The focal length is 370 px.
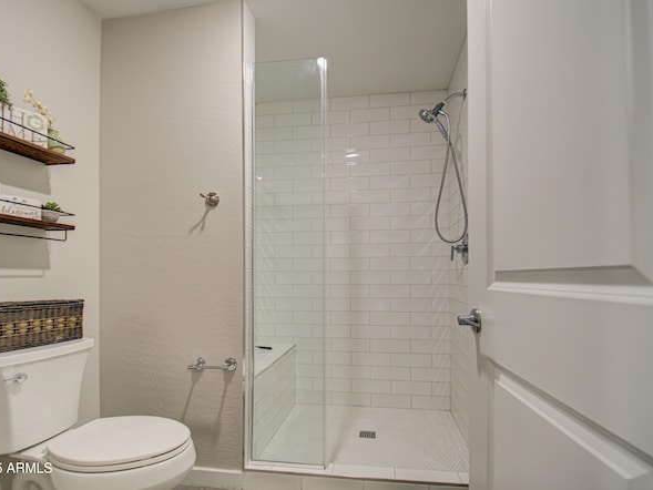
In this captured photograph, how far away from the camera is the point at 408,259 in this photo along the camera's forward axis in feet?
9.63

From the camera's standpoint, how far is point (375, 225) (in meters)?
2.99

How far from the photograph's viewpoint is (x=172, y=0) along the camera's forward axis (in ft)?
6.54

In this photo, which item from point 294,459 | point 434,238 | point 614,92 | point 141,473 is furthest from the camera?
point 434,238

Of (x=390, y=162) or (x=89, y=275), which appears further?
(x=390, y=162)

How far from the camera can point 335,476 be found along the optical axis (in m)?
1.83

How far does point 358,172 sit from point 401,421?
1.93 metres

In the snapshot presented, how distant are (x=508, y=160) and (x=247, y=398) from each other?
67.6 inches

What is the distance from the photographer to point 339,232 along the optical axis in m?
3.04

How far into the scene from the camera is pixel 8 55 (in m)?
1.61

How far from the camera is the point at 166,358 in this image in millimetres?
2006

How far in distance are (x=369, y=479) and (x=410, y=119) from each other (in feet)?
8.27

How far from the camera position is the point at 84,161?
79.2 inches

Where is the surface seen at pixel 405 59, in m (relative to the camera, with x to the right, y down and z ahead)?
(0.55, -1.29, 2.53)

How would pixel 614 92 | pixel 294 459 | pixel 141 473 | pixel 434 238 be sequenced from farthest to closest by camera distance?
pixel 434 238 > pixel 294 459 > pixel 141 473 > pixel 614 92

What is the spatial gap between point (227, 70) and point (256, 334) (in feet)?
4.79

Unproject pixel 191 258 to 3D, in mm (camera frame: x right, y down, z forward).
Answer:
(-744, 76, 2009)

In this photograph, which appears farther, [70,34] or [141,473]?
[70,34]

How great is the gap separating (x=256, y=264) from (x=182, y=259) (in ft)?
1.34

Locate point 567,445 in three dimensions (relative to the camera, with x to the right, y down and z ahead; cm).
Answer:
(39, 32, 59)

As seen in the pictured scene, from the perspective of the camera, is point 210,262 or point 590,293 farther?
point 210,262

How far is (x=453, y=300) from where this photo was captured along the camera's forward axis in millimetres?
2691

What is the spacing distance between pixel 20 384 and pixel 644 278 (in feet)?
6.14
